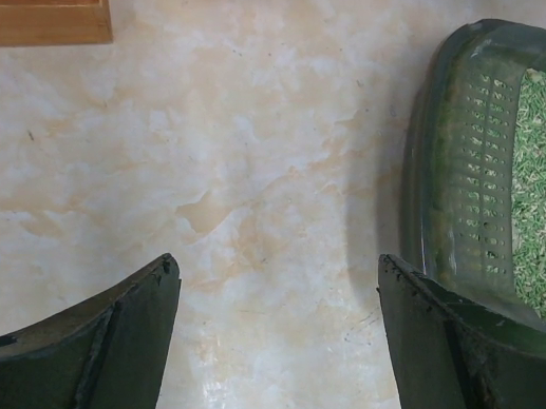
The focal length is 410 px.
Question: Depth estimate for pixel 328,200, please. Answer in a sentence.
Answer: Seen from the camera, pixel 328,200 lies at a depth of 34.0 cm.

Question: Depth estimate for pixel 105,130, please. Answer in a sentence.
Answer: Seen from the camera, pixel 105,130 lies at a depth of 30.7 cm.

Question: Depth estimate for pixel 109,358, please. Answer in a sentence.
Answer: Seen from the camera, pixel 109,358 lies at a depth of 8.7 cm.

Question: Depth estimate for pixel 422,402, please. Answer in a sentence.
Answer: Seen from the camera, pixel 422,402 lies at a depth of 10.3 cm.

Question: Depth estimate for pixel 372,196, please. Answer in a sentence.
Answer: Seen from the camera, pixel 372,196 lies at a depth of 34.9 cm.

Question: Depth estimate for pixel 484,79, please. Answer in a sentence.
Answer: Seen from the camera, pixel 484,79 lies at a depth of 30.2 cm.

